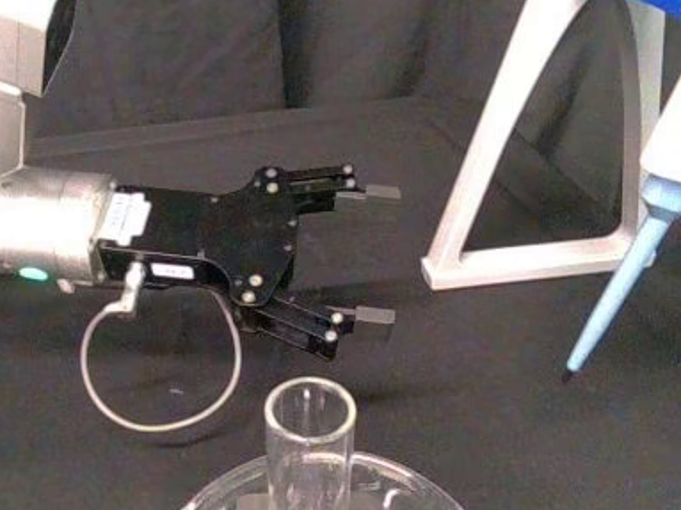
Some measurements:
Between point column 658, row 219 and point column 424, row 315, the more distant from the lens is point column 424, row 315.
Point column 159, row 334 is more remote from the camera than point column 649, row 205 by 0.157 m.
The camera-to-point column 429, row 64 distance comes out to 0.797 m.
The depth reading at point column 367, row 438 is 0.394 m.
